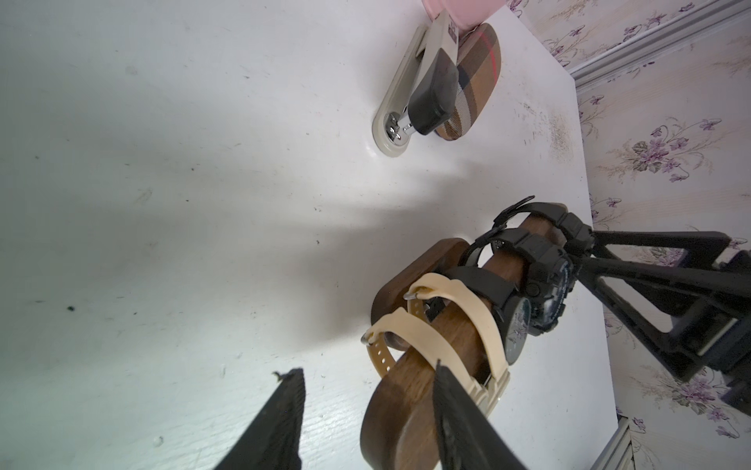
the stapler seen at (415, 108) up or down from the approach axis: up
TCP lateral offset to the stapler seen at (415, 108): 33 mm right
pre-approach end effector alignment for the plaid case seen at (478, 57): 111 mm right, 115 mm up
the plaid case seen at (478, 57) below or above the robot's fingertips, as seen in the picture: above
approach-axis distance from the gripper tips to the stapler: 150 mm
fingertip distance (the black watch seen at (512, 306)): 101 mm
